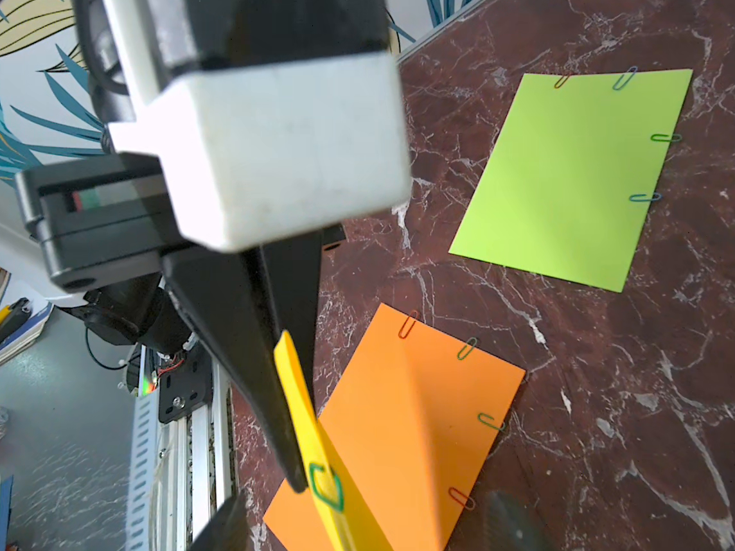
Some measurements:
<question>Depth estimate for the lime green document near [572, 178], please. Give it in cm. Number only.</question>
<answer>39.1</answer>
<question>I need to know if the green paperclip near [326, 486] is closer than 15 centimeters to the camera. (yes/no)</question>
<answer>yes</answer>
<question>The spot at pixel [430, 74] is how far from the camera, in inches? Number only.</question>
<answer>21.8</answer>
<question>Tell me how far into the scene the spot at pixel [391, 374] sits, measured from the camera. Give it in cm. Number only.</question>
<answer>38.8</answer>
